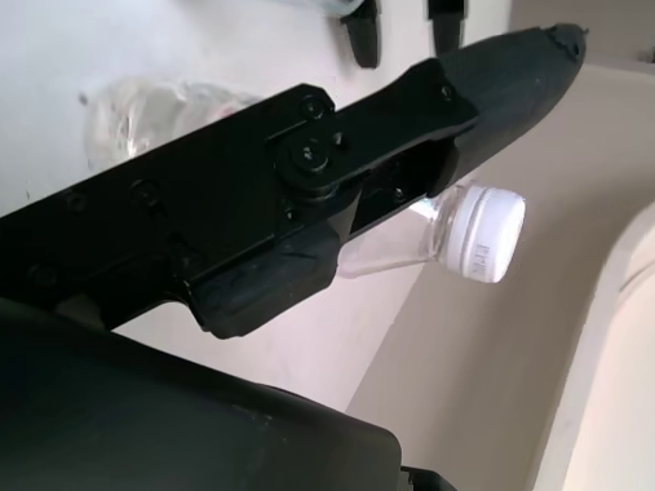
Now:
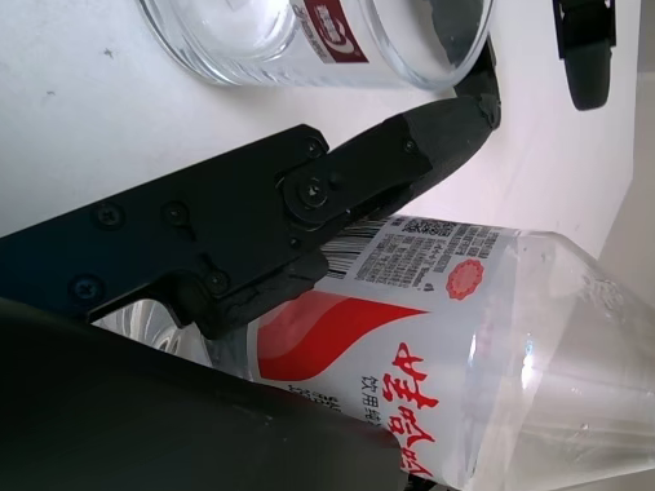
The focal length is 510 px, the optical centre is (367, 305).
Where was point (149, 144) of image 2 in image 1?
[115, 24]
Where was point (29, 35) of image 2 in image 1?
out of view
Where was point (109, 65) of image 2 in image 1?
out of view
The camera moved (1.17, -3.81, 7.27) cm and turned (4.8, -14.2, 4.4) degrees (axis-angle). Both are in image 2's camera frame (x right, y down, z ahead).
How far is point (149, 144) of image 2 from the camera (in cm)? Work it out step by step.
Same point in image 1: (115, 24)
Lens distortion: small
Corrected for the turn = (115, 24) rotated by (-4.8, 14.2, -4.4) degrees = (248, 111)
Disparity in x = 248 - 149 = 99 px
Pixels from centre = 248 - 367 = -119 px
Depth = (focal length * move right - pixels from centre * move ahead) / disparity = (510 * 1.17 - (-119) * 7.27) / 99 = (596.7 - (-865.13)) / 99 = 1461.83 / 99 = 14.8 cm
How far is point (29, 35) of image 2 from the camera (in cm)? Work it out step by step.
Same point in image 1: out of view, so can't triangulate
Depth ~ 12.2 cm
